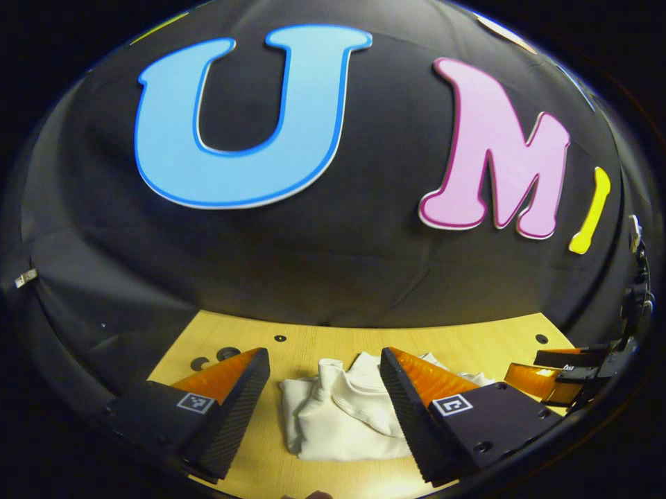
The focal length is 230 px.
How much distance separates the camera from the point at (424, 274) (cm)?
Roughly 34 cm.
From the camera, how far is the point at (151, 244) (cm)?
Close to 29 cm.
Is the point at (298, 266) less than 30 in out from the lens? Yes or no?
Yes.
